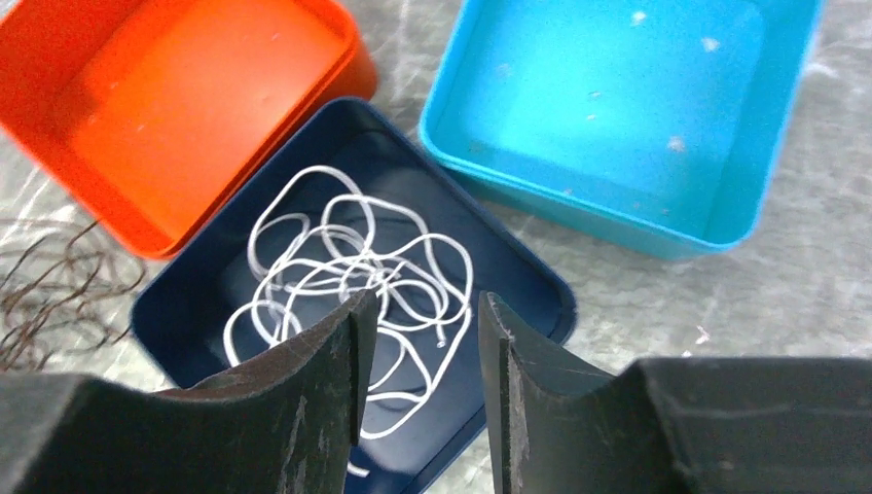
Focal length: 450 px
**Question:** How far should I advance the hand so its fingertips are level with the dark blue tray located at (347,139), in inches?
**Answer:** The remaining forward travel before the fingers are even with the dark blue tray located at (347,139) is 6.4 inches.

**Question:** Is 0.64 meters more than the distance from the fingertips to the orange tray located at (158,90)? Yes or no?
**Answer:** Yes

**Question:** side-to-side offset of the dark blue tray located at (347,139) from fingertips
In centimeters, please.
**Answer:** Lining my fingers up with the dark blue tray located at (347,139) takes a sideways move of 5.9 centimeters to the left.

